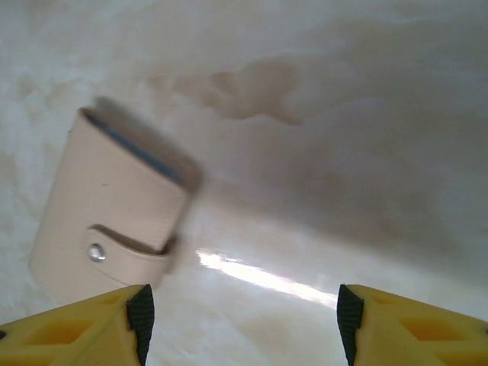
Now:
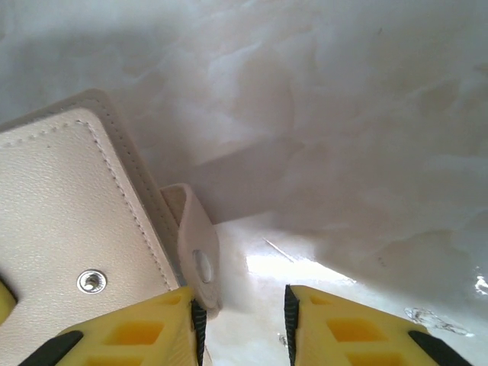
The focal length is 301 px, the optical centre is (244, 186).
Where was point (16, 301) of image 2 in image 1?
moved
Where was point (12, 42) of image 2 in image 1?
out of view
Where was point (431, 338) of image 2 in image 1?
on the gripper
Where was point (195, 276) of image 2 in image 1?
moved
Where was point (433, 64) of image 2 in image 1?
out of view
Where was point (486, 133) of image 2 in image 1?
out of view
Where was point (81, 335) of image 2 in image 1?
on the gripper
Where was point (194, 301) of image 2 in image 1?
on the gripper
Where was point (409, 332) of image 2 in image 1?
on the gripper
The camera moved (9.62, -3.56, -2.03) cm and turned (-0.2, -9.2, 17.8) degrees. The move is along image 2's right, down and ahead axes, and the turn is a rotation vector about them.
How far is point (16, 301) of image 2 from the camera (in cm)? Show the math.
Match in image 1: it moved, so can't triangulate
Depth by eye ≈ 9.4 cm
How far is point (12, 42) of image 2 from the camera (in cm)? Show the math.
Match in image 1: out of view, so can't triangulate
Depth by eye ≈ 14.6 cm
